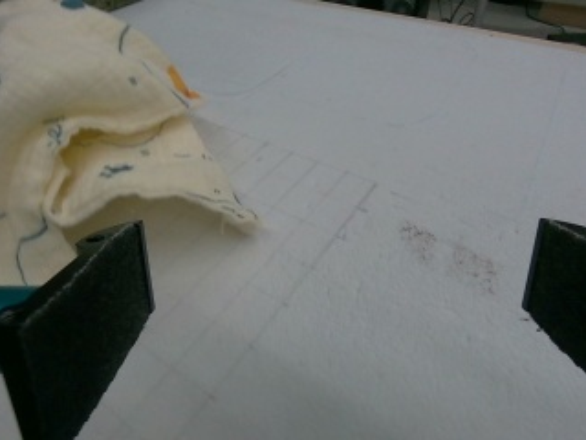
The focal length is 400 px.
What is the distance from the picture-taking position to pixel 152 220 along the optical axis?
21.3 centimetres

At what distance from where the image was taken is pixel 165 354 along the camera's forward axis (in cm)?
15.8

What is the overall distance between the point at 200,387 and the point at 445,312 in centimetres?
10.4

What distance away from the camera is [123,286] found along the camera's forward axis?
79mm

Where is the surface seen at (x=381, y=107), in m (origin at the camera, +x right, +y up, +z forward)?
(0.065, 0.082, 0.290)

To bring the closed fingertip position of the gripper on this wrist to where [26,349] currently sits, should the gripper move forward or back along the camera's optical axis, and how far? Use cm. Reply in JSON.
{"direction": "back", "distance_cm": 5.9}

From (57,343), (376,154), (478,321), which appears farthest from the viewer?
(376,154)

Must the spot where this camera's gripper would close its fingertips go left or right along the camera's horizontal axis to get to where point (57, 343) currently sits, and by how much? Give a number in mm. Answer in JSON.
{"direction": "left", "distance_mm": 45}

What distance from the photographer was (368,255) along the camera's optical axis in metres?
0.192

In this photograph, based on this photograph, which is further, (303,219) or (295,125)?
(295,125)

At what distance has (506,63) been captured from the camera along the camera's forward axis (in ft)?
1.104

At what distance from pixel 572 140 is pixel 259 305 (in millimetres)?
230

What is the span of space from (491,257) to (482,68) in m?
0.212

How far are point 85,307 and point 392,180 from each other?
0.192 m

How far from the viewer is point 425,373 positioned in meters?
0.151

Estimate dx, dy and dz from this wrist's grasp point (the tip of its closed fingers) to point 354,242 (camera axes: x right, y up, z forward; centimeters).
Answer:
(2.1, -0.5, 8.6)

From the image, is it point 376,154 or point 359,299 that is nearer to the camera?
point 359,299

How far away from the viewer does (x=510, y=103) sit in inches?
11.39

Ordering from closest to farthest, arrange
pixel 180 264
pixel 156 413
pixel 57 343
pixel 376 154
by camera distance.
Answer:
pixel 57 343 → pixel 156 413 → pixel 180 264 → pixel 376 154

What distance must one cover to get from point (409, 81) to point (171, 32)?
0.833 ft

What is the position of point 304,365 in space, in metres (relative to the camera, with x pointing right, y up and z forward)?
(0.005, -0.056, 0.154)

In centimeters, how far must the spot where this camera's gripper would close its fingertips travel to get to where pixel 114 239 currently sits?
5.6

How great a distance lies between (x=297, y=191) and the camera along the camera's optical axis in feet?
0.742

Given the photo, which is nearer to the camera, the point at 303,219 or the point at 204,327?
the point at 204,327

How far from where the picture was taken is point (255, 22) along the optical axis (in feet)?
1.388

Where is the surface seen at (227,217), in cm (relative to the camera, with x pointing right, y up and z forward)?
(-3.2, 0.1, 19.5)

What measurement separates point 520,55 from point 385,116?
0.167m
